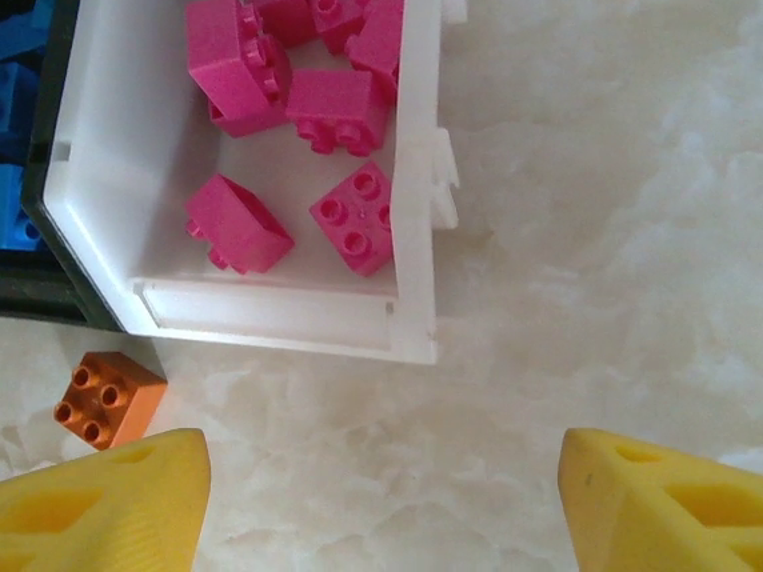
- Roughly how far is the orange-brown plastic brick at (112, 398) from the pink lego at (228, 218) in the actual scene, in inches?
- I get 3.6 in.
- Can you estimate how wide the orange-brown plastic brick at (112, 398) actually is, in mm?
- It's about 35 mm across.
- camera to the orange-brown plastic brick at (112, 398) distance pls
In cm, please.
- It's 21.2 cm away.
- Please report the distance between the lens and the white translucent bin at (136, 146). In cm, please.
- Around 18.6 cm.
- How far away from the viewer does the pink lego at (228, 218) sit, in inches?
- Approximately 7.8 in.
